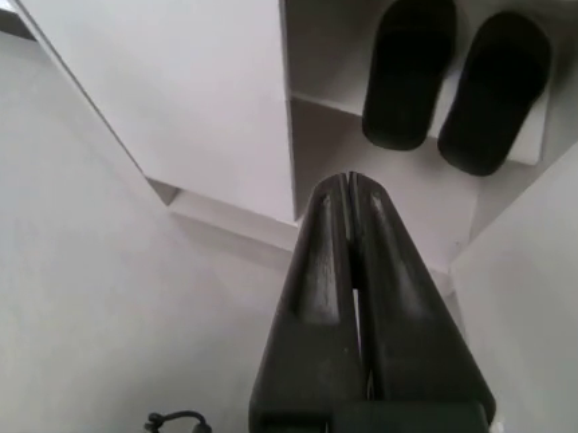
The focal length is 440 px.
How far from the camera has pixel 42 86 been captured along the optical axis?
104.5 centimetres

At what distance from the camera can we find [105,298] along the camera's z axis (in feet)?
2.922

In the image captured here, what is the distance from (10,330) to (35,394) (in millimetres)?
140

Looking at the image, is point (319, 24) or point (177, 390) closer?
point (319, 24)

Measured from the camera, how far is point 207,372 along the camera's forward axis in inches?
32.61

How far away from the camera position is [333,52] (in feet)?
1.803

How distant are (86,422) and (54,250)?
13.22 inches

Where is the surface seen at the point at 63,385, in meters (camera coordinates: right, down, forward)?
(-0.421, 0.316, 0.845)

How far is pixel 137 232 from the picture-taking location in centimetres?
90.4

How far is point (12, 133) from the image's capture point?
1014mm

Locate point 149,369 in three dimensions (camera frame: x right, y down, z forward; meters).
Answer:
(-0.261, 0.287, 0.841)

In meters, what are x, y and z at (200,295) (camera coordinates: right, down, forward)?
(-0.173, 0.153, 0.869)

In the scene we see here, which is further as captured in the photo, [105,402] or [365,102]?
[105,402]

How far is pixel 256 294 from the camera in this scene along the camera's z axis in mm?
831

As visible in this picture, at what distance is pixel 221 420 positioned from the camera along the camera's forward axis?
0.799 meters

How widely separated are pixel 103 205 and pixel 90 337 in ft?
0.859

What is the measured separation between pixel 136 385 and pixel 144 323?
0.112 metres

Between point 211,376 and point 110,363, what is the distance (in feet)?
0.644

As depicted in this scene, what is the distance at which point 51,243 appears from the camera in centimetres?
90.6

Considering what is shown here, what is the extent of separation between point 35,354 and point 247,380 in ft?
1.365
